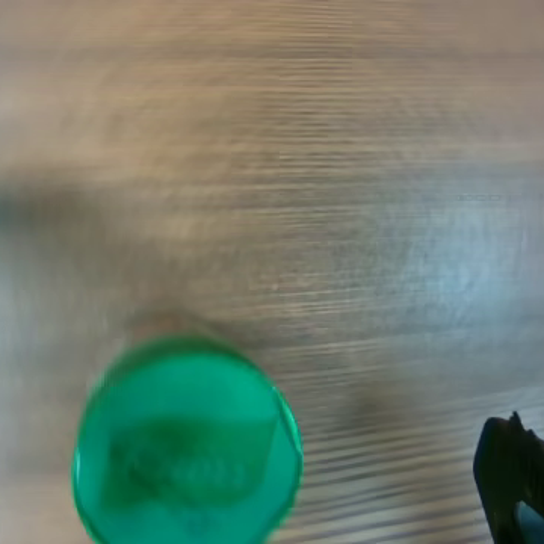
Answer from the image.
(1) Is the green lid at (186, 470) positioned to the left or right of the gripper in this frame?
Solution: My answer: left.
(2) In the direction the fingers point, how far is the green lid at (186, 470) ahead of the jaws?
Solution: About 2.7 centimetres.
